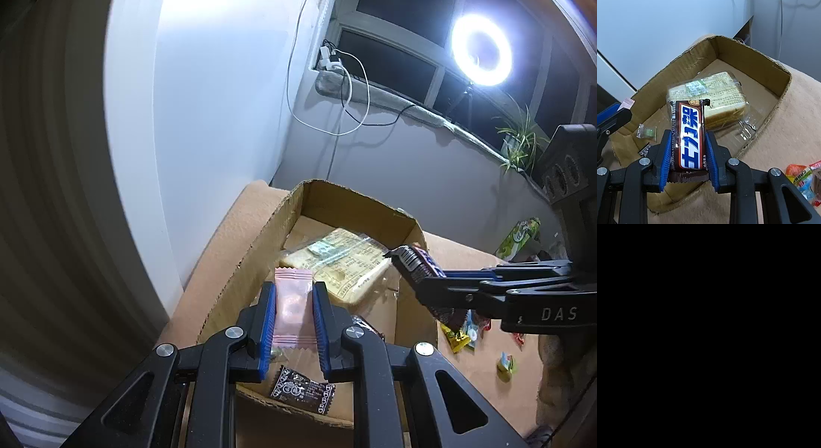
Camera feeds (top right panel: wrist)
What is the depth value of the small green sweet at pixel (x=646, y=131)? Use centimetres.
~22.7 centimeters.
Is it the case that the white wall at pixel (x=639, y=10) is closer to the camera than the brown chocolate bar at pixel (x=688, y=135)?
No.
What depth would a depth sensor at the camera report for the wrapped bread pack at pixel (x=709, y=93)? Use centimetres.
~20.1 centimeters.
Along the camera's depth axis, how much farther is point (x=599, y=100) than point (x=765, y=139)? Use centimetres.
~11.5 centimeters.
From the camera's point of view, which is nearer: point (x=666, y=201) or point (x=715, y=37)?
Point (x=666, y=201).
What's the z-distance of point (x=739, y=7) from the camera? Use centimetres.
~42.6 centimeters.
